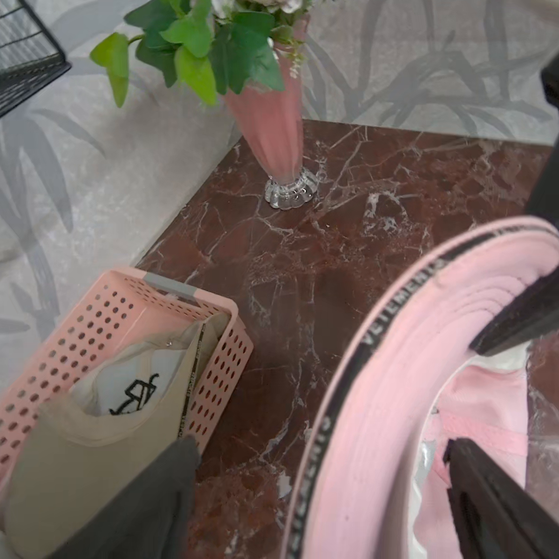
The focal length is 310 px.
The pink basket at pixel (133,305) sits 437 millimeters from the gripper's fingertips.
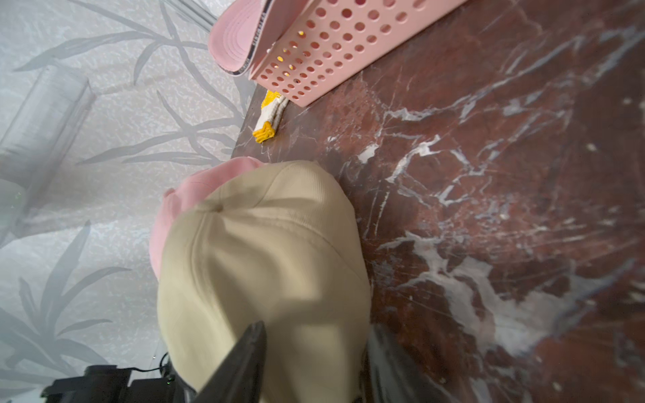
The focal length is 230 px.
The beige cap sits 39 millimeters from the gripper's fingertips.
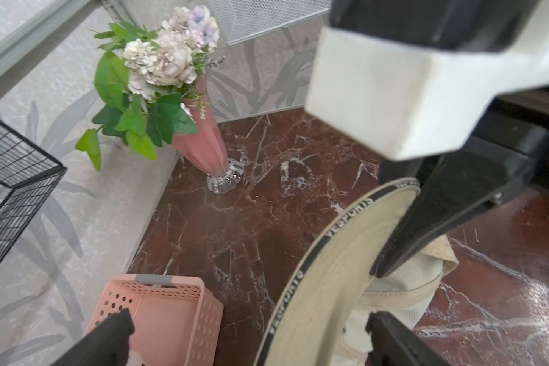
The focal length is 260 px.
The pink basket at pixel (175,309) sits 416 millimeters from the gripper's fingertips.
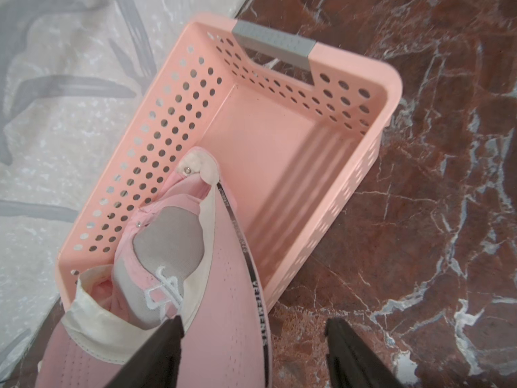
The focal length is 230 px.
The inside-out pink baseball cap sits 106 millimeters from the gripper's fingertips.
